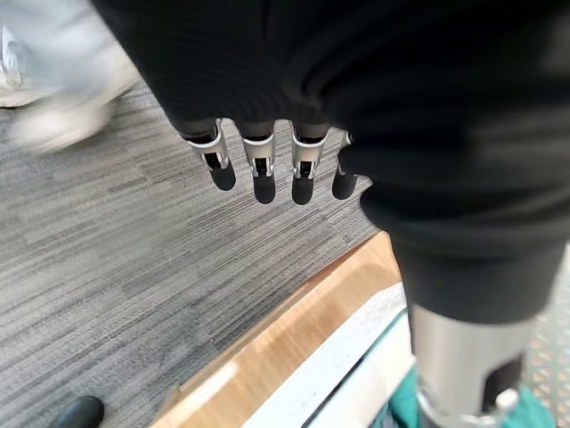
Report the depth value at the spot at column 126, row 237. Give it in cm. Format: JSON
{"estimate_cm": 59.5}

the spot at column 130, row 265 further from lens than the spot at column 284, row 277
Format: JSON
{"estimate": false}

Which one is deeper in the image, the spot at column 260, row 340 or the spot at column 146, row 391? Format: JSON
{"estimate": "spot at column 146, row 391"}

Distance of the spot at column 364, row 141 from the lens? Give it in cm. Format: JSON
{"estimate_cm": 6.2}

How far does the spot at column 199, row 366 lie from the point of view of this shot? Give it in cm. Format: JSON
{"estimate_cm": 54.5}

